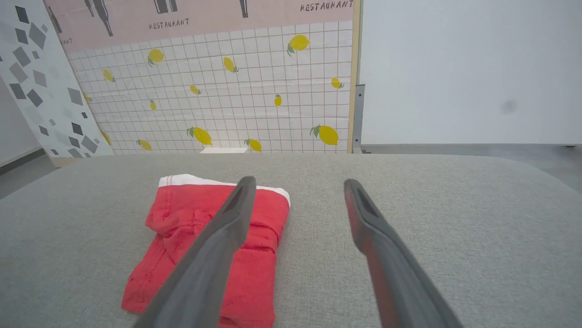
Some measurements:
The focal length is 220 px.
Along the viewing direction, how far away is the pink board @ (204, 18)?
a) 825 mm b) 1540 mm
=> a)
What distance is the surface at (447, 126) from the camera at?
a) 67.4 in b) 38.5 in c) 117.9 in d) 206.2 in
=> b)
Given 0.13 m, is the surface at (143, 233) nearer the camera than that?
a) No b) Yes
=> a)
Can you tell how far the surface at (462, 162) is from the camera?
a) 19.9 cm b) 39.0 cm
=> b)
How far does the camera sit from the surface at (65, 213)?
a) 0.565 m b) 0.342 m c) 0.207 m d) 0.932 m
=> b)
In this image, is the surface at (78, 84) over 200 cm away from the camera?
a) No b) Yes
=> a)
